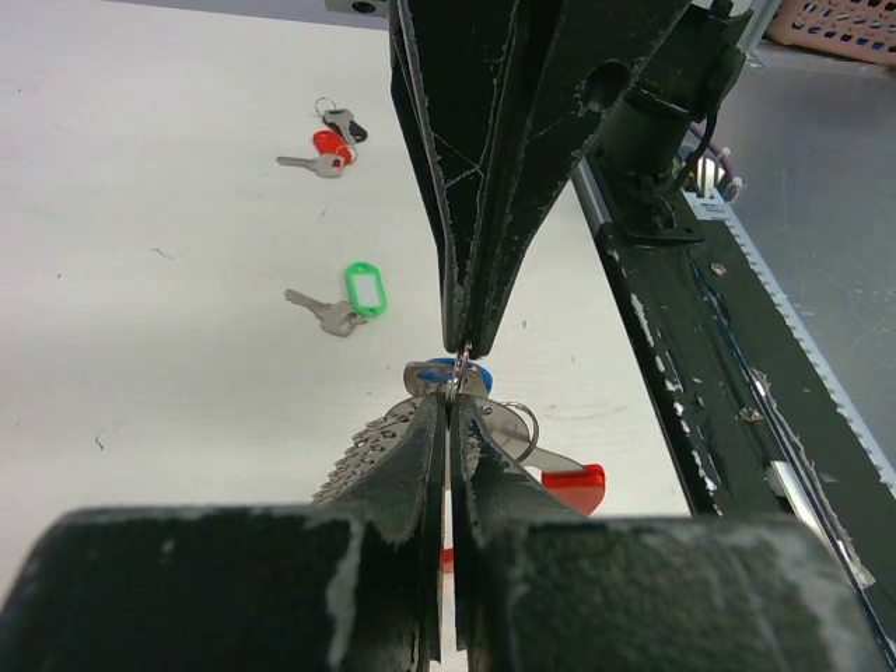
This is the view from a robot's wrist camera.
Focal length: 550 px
**Need the closer of the red tag @ [328, 140] and the pink basket to the camera.**
red tag

**What does the green-tagged key measure across, in centimetres? Digits only.**
2.3

**What's the distance to the green-tagged key from the camera position, in centimetres? Digits only.**
35.9

